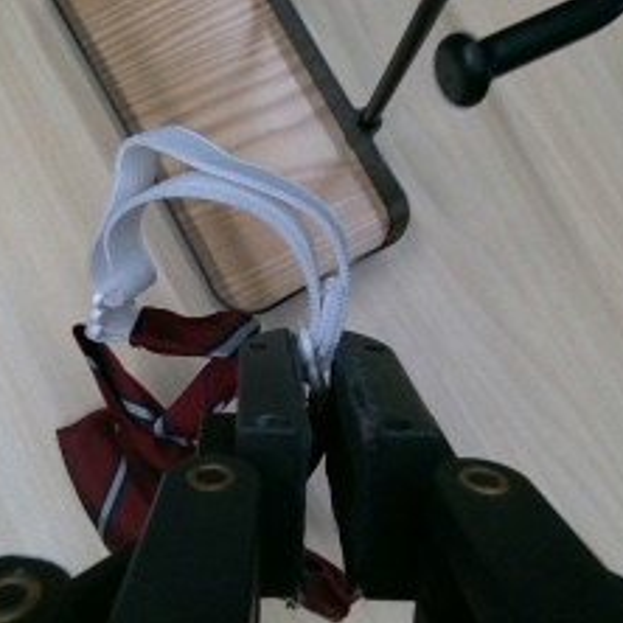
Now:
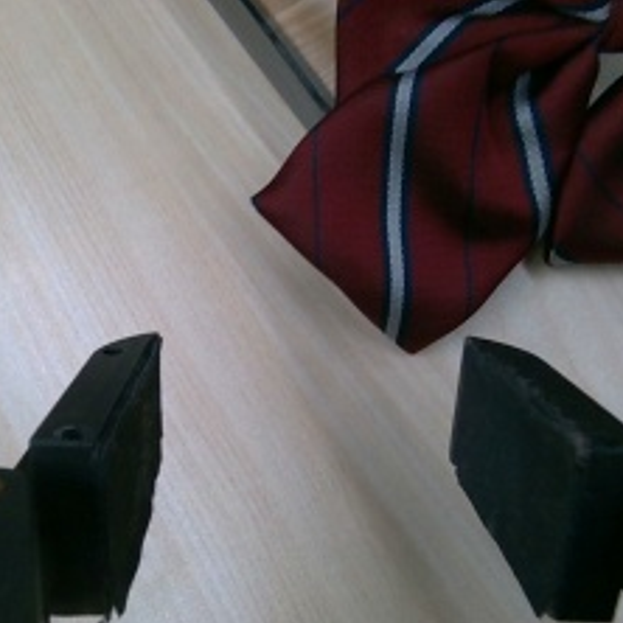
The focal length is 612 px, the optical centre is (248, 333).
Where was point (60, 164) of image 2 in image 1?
[30, 280]
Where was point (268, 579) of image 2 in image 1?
hidden
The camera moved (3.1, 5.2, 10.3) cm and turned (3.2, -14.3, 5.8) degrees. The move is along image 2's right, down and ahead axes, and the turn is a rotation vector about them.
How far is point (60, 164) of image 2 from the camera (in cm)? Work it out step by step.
Match in image 1: (30, 280)
Lens distortion: small
Corrected for the turn = (30, 280) rotated by (-3.2, 14.3, -5.8) degrees = (189, 330)
Shift in y = 330 - 164 = 166 px
Pixels from centre = 330 - 333 = -3 px
Depth = (focal length * move down - pixels from centre * move ahead) / shift = (612 * 5.2 - (-3) * 10.3) / 166 = (3182.4 - (-30.9)) / 166 = 3213.3 / 166 = 19.4 cm
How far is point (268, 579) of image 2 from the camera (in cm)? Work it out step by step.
Match in image 1: hidden, so can't triangulate
Estimated depth ≈ 16.5 cm
